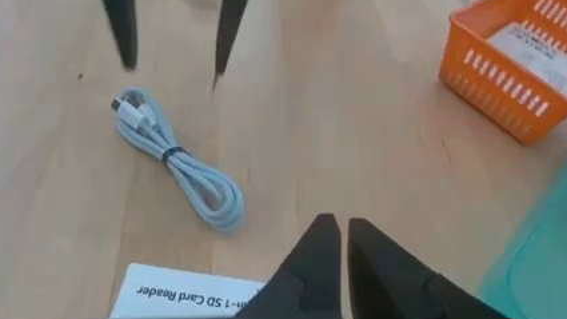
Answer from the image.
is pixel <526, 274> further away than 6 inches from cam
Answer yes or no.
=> Yes
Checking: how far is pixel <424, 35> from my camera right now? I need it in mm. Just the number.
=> 393
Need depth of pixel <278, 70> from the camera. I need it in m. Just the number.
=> 0.330
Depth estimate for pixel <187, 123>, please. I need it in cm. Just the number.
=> 28.4
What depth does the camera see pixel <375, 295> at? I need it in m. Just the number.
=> 0.077
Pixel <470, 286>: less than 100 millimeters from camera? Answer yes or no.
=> No
